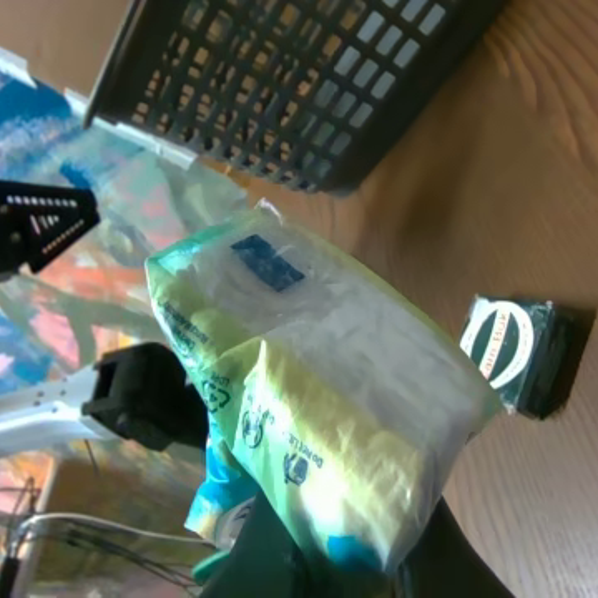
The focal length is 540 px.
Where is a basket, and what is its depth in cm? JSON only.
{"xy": [286, 85], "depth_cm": 50.3}
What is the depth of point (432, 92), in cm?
53.4
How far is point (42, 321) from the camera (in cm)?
122.0
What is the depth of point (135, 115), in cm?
51.0
